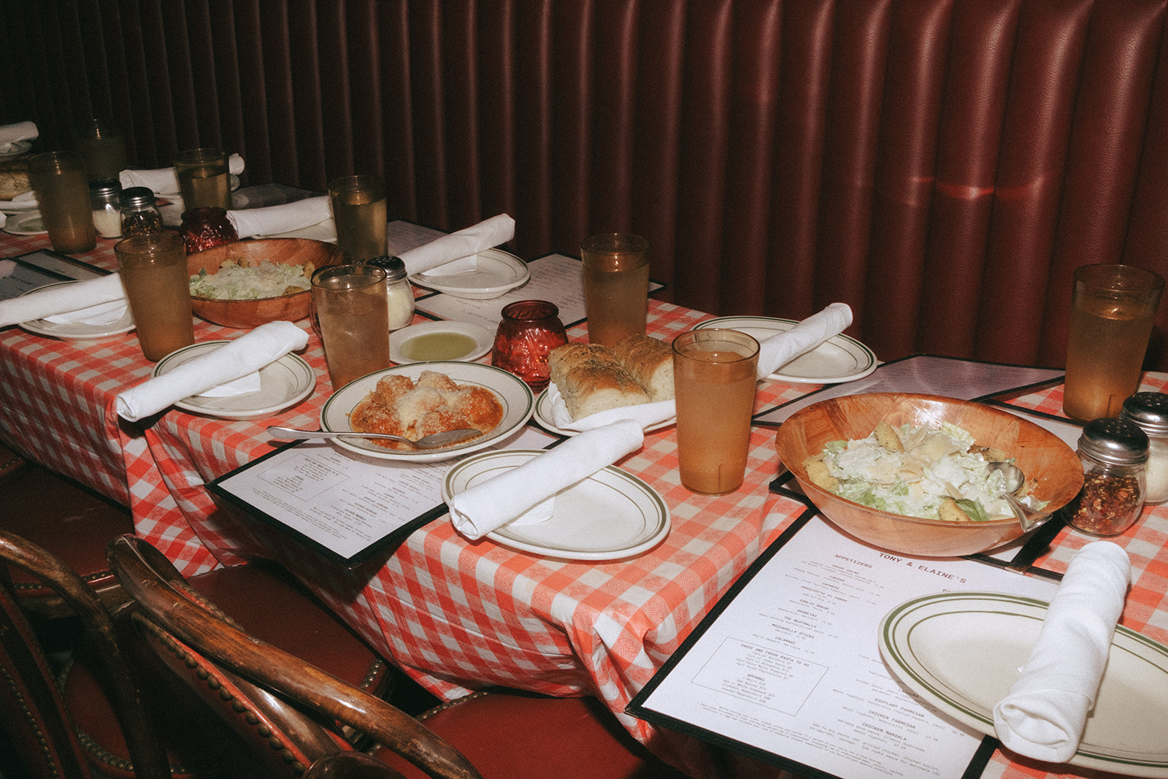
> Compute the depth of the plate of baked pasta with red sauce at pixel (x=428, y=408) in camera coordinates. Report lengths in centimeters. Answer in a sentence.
The camera is separated from the plate of baked pasta with red sauce at pixel (x=428, y=408) by 139.5 cm.
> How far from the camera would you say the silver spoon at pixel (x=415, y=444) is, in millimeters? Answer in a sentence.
From where the picture was taken, the silver spoon at pixel (x=415, y=444) is about 1347 mm away.
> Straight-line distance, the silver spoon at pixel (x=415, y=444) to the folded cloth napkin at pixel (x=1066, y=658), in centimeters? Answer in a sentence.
The estimated distance from the folded cloth napkin at pixel (x=1066, y=658) to the silver spoon at pixel (x=415, y=444) is 68.1 cm.
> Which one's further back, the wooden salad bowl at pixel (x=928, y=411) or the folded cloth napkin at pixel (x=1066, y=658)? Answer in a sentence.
Seen from the camera, of the wooden salad bowl at pixel (x=928, y=411) and the folded cloth napkin at pixel (x=1066, y=658) the further one is the wooden salad bowl.
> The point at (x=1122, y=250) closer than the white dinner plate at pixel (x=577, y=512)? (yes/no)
No.
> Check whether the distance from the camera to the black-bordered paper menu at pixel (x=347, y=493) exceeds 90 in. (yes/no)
No.
